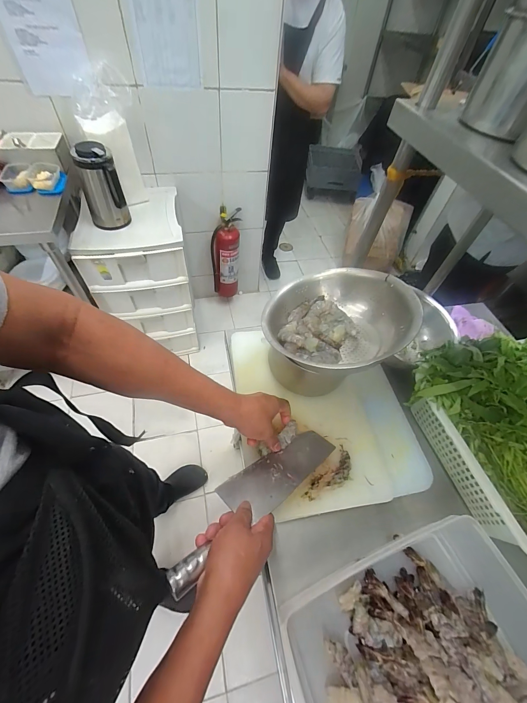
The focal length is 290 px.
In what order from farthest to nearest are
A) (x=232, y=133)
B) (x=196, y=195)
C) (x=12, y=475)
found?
(x=196, y=195) > (x=232, y=133) > (x=12, y=475)

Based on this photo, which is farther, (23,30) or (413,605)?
(23,30)

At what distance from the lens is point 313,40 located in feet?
3.597

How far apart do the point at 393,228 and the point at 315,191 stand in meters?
0.963

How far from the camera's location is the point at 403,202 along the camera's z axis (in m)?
1.914

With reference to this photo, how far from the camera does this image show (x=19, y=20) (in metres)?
0.868

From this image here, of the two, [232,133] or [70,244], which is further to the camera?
[232,133]

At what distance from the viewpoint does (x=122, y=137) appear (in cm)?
107.7

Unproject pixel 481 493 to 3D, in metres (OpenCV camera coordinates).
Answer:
(0.361, 0.235, 0.479)

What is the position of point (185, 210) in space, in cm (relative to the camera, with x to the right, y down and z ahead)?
(-39.2, -70.7, 144.4)

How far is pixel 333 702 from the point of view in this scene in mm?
371

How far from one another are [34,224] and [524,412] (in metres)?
1.553

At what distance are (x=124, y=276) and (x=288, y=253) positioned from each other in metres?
1.378

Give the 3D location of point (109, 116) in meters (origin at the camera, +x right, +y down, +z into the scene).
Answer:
(-0.542, -0.825, 1.017)

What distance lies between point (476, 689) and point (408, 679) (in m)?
0.082

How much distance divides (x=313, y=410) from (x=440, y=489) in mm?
285

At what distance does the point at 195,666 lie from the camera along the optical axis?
0.898ft

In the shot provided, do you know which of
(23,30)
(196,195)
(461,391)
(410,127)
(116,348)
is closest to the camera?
(116,348)

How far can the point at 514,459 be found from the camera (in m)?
0.500

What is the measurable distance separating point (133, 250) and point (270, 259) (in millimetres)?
1161

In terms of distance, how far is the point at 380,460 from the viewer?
0.541 metres

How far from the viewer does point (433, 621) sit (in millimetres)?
405
